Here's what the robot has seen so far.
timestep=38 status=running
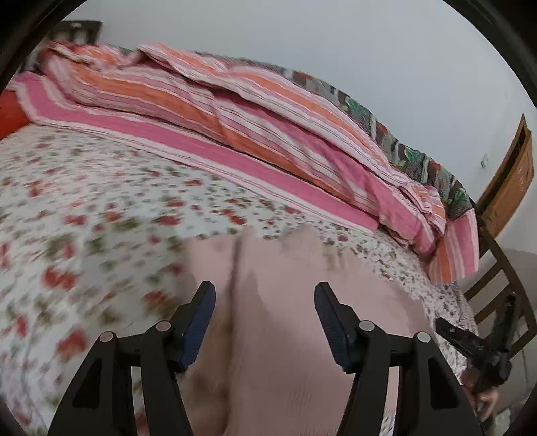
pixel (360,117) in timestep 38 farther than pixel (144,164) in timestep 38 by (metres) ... 0.210
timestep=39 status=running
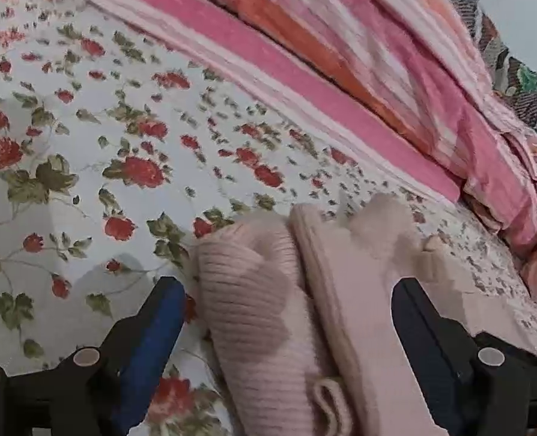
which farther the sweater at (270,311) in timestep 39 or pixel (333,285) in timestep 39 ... pixel (333,285) in timestep 39
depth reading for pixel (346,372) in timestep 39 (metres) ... 0.134
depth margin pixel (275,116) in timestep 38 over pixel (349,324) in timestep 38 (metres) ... 0.304
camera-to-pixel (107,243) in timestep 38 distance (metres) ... 0.167
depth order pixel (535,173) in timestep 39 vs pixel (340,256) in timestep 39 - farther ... pixel (535,173) in timestep 39
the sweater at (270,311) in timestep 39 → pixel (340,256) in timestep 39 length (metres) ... 0.062
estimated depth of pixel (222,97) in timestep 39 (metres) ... 0.289
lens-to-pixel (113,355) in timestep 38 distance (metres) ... 0.051
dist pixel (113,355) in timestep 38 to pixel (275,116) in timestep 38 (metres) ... 0.447
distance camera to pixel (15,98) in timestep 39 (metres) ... 0.145
